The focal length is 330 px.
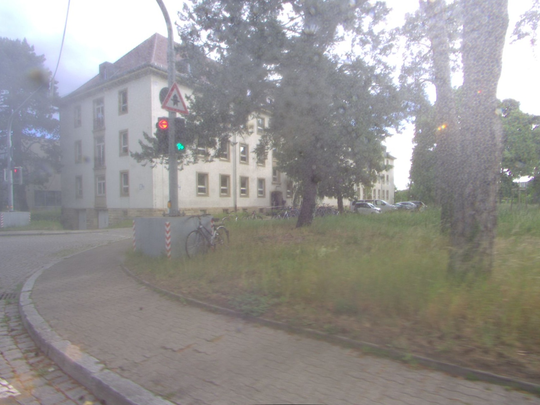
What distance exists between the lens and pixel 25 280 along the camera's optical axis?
23.3 ft

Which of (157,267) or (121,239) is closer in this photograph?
(157,267)

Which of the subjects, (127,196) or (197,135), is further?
(127,196)

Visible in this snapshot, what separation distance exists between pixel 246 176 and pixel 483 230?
33.3 metres

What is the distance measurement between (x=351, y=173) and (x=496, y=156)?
76.2 ft

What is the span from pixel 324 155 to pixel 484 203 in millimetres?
8372

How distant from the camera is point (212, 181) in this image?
108ft

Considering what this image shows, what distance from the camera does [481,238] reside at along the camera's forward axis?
395 centimetres

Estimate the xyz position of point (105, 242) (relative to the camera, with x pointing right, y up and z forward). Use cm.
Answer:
(-655, -154, 1361)

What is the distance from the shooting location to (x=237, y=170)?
117ft

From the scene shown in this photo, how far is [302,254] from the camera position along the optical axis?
743 cm

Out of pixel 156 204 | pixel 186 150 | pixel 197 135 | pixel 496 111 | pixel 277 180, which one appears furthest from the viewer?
pixel 277 180

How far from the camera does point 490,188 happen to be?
13.3 feet

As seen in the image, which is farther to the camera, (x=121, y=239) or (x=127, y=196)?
(x=127, y=196)

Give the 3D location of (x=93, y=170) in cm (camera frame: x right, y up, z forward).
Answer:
(-1726, 300, 3367)

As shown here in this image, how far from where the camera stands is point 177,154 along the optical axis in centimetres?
861

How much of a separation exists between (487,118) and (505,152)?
475mm

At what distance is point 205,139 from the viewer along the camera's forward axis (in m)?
13.5

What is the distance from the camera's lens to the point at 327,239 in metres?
11.0

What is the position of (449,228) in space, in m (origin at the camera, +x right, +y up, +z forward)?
(5.24, -0.72, 9.42)

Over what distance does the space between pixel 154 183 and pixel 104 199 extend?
25.7 feet

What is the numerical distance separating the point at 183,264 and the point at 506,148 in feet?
18.8

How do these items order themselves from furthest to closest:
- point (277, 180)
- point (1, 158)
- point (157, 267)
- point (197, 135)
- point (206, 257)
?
point (277, 180) → point (1, 158) → point (197, 135) → point (206, 257) → point (157, 267)
